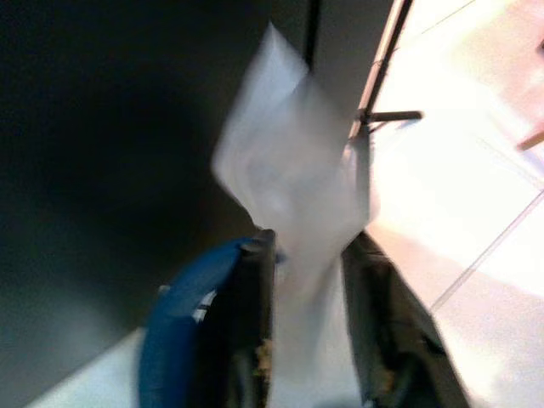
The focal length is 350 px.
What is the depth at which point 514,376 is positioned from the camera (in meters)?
0.59

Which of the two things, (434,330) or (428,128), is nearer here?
(434,330)

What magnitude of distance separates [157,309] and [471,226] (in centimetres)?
64.7

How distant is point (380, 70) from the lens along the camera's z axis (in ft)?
2.24

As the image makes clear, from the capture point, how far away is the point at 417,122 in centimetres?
84.7

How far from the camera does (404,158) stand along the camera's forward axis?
80.4cm

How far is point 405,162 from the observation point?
0.80 m

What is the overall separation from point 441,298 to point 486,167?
346 mm

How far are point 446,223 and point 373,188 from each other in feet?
0.56

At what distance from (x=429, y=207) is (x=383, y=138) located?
0.20 meters

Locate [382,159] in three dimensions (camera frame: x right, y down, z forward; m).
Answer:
(0.253, -0.097, 0.803)

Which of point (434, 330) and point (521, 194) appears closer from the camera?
point (434, 330)

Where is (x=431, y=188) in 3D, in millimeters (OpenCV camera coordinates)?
(354, -29, 771)

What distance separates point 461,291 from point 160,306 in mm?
560

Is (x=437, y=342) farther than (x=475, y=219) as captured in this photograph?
No

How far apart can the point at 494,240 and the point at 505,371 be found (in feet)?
0.82

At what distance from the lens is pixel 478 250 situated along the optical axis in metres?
0.70

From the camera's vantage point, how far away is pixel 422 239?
2.343ft

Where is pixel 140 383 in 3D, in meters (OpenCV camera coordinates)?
(-0.148, 0.204, 0.383)

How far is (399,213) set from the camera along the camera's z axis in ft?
2.44

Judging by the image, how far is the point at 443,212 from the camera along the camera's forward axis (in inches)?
29.25
